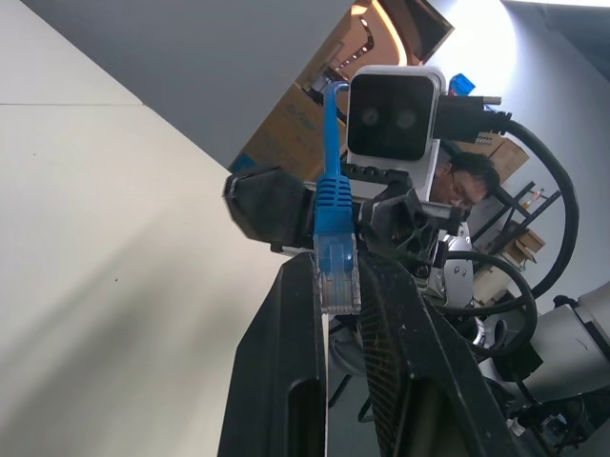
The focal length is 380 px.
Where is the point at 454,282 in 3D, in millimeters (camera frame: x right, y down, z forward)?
(100, 35, 252)

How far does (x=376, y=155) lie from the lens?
0.198 m

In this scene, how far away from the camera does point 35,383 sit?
0.605ft

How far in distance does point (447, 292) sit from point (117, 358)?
0.214m

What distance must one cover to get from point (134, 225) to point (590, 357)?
14.60 inches

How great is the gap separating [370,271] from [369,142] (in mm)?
126

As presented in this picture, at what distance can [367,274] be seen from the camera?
0.283 feet

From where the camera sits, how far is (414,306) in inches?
2.80

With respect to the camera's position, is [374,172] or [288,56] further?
[288,56]

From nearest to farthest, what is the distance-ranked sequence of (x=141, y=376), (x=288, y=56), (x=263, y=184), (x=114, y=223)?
(x=263, y=184) < (x=141, y=376) < (x=114, y=223) < (x=288, y=56)

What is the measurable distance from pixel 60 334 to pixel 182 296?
0.345 feet

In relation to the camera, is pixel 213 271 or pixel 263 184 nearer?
pixel 263 184

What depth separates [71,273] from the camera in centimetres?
25.0

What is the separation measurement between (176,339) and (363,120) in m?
0.199

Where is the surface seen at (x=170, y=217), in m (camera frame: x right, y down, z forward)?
(-0.139, -0.013, 0.388)

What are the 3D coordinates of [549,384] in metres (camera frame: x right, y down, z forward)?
(0.176, 0.111, 0.267)

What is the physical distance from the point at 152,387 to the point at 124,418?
2.7cm

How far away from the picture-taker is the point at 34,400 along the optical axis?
178 mm

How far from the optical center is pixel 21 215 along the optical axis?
256 mm

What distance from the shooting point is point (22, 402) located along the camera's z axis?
0.175 m

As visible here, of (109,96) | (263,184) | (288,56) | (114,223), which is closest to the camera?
(263,184)

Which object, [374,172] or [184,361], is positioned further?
[184,361]

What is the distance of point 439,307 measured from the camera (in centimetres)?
24.9
